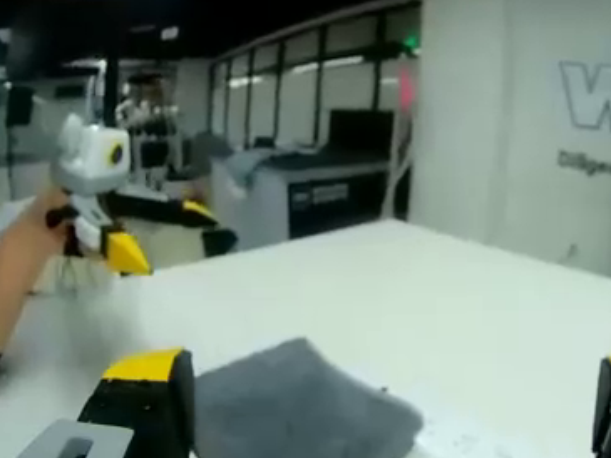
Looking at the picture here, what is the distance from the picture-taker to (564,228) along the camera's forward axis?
6.316ft

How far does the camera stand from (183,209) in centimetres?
40.2

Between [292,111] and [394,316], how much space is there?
4.561 meters

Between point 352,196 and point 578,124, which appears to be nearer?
point 578,124

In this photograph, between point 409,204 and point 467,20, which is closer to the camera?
point 467,20

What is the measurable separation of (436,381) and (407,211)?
2.468m

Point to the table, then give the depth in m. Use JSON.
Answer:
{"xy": [529, 333], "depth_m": 0.443}

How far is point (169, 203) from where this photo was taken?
39.6cm

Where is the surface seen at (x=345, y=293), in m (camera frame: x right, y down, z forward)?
(0.068, 0.114, 0.617)

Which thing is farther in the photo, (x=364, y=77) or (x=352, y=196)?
(x=364, y=77)

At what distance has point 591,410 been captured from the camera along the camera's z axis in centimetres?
26.7

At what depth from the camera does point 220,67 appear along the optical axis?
6046 millimetres

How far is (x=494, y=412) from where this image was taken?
312 millimetres

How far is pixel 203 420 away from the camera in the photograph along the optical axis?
11.91 inches

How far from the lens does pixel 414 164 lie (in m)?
2.584

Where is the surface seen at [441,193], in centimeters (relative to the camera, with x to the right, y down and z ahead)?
(99.6, -26.1, 247.1)

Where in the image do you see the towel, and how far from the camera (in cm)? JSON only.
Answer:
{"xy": [303, 425], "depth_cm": 26.9}

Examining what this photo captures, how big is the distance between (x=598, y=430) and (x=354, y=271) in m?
0.642

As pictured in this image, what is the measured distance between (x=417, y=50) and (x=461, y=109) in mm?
1234
